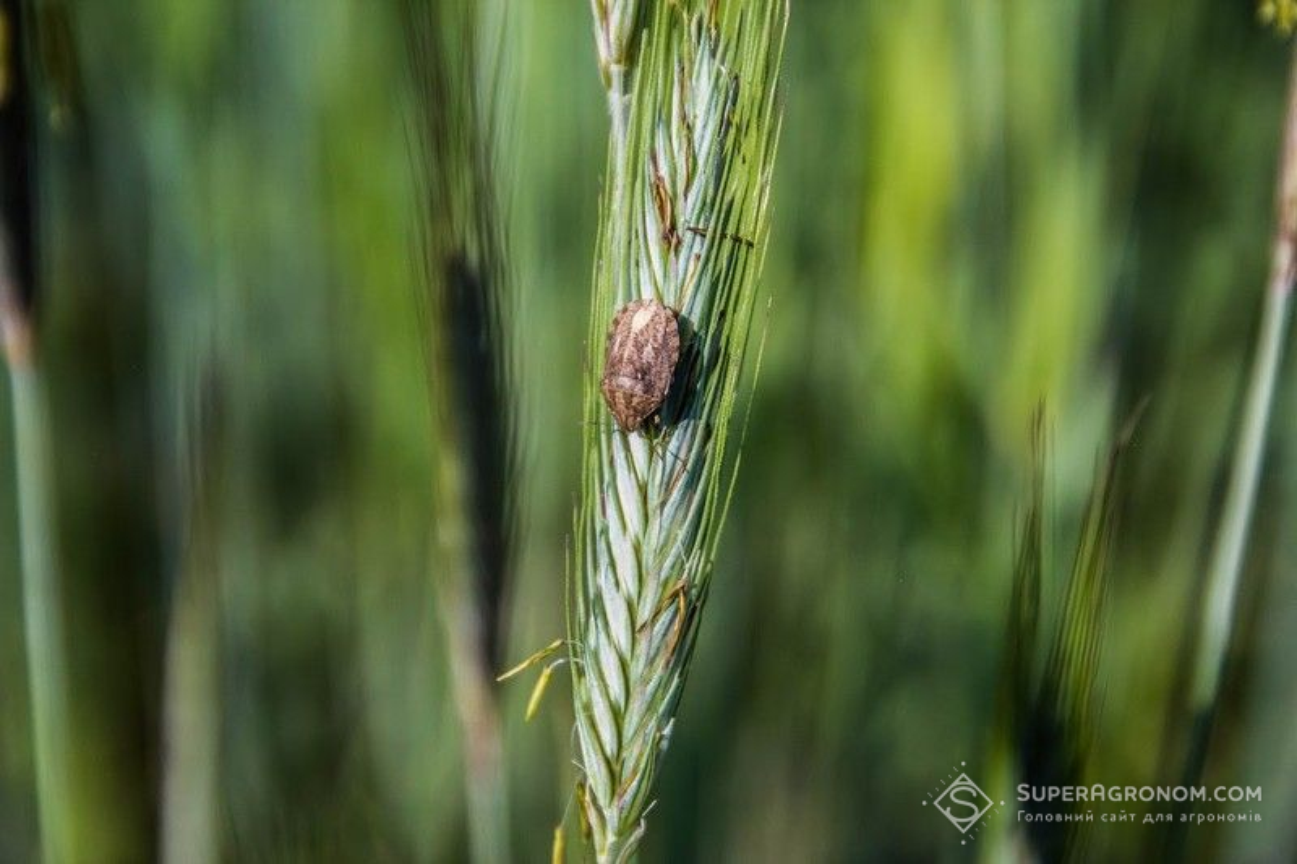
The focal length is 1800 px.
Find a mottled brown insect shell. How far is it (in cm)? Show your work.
Position in the image: (639, 362)
Edges: (626, 430), (652, 300)
Size in pixels = sqrt((652 - 626)**2 + (430 - 300)**2) = 133 px
Real size ~ 1.1 cm
Depth = focal length * real size / size in pixels = 1800 * 1.1 / 133 = 14.9 cm
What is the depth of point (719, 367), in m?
0.149
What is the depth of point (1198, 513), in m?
0.195
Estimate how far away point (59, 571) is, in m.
0.178
